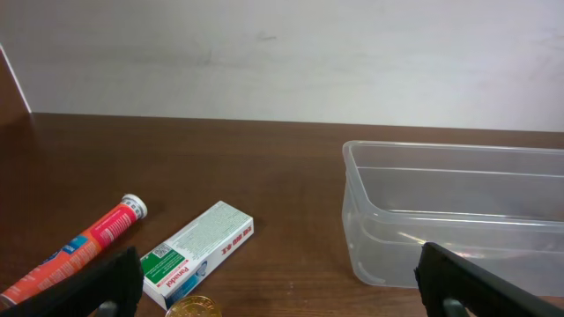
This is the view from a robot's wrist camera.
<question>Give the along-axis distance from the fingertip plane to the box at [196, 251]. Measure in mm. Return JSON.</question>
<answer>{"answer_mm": 140}</answer>
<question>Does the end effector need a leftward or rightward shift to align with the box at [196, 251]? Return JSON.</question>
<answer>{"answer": "left"}</answer>
